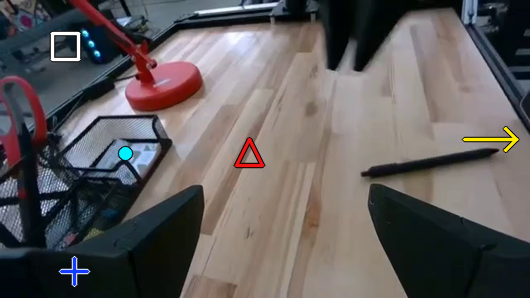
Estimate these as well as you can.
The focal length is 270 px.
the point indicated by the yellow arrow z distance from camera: 11.8 in.
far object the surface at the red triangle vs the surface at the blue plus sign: The surface at the red triangle.
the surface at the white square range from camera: 133.0 in.
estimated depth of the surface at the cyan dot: 15.0 in.
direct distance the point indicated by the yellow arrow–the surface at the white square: 173.3 in.
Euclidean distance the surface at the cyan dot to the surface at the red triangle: 7.1 in.
